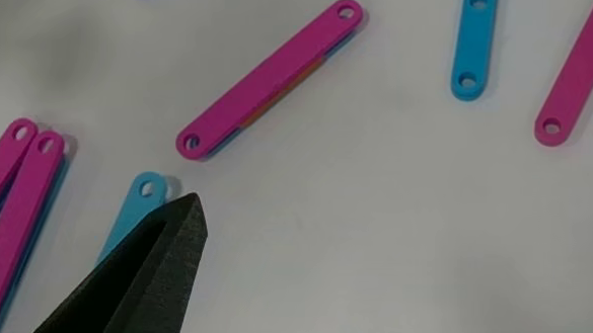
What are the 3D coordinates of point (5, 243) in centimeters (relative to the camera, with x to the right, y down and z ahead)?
(-15.4, 4.3, 38.2)

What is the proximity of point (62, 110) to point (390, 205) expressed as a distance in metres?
0.213

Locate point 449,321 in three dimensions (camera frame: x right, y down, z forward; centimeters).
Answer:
(7.2, 7.3, 30.1)

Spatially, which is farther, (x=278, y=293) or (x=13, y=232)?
(x=13, y=232)

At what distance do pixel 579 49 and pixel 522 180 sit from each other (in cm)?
7.7

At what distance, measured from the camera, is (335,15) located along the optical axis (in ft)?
1.252

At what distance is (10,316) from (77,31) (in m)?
0.181

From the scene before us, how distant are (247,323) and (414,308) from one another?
0.084 metres

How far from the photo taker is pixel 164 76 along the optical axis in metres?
0.415

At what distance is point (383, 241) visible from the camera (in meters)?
0.328

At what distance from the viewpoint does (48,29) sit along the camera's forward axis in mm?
458

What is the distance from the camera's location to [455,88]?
1.132ft

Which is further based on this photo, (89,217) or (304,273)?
(89,217)

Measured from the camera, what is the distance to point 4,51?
46.1 centimetres

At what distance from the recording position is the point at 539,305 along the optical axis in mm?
291

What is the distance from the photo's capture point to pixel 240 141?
1.245 feet

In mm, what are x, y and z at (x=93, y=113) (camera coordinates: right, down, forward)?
(-117, -30, 419)

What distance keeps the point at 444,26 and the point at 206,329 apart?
208 mm

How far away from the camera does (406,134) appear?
13.79 inches

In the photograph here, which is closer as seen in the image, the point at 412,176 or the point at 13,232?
the point at 412,176

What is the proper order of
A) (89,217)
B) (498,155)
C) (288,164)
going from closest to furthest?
(498,155) < (288,164) < (89,217)

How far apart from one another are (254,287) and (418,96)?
0.438 ft

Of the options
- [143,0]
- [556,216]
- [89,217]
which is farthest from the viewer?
[143,0]
